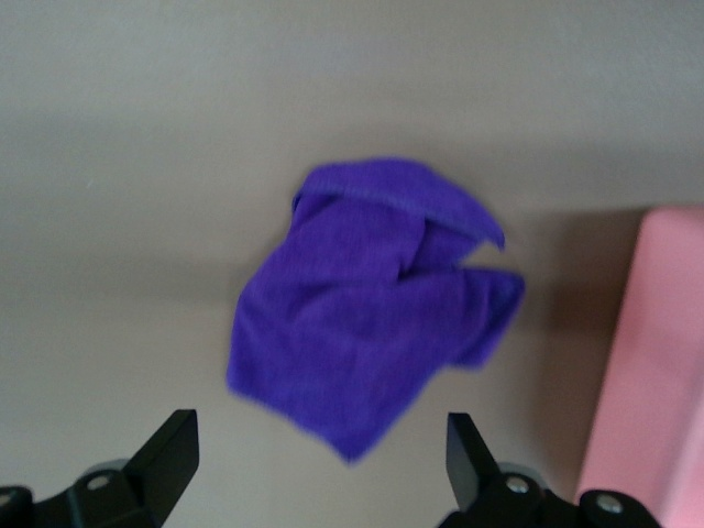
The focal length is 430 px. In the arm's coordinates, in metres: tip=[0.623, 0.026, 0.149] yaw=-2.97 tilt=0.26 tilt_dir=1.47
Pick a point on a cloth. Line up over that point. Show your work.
Cloth: at (363, 305)
Spot straight below the gripper: (348, 292)
Gap right in the picture ≈ 0.010 m
Gap up in the picture ≈ -0.009 m
Picture right, in the arm's axes = (cos(yaw), sin(yaw)) = (cos(-2.97), sin(-2.97)) = (-0.985, -0.171)
Picture up, in the arm's axes = (-sin(yaw), cos(yaw)) = (0.171, -0.985)
Move = gap right × picture right + gap up × picture up = 0.010 × (-0.985, -0.171) + (-0.009) × (0.171, -0.985) = (-0.011, 0.007) m
New position = tip + move = (0.623, 0.026) + (-0.011, 0.007) = (0.612, 0.033) m
Length of the move = √((-0.011)² + 0.007²) = 0.013 m
Lined up already (within 0.02 m)? 0.013 < 0.02, so yes
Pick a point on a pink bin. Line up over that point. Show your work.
Pink bin: at (646, 442)
Spot straight below the gripper: (348, 292)
Gap right in the picture ≈ 0.189 m
Gap up in the picture ≈ -0.086 m
Picture right, in the arm's axes = (cos(yaw), sin(yaw)) = (cos(-2.97), sin(-2.97)) = (-0.985, -0.171)
Picture up, in the arm's axes = (-sin(yaw), cos(yaw)) = (0.171, -0.985)
Move = gap right × picture right + gap up × picture up = 0.189 × (-0.985, -0.171) + (-0.086) × (0.171, -0.985) = (-0.201, 0.052) m
New position = tip + move = (0.623, 0.026) + (-0.201, 0.052) = (0.422, 0.078) m
Length of the move = √((-0.201)² + 0.052²) = 0.208 m
Lined up already (within 0.02 m)? 0.208 ≥ 0.02, so no
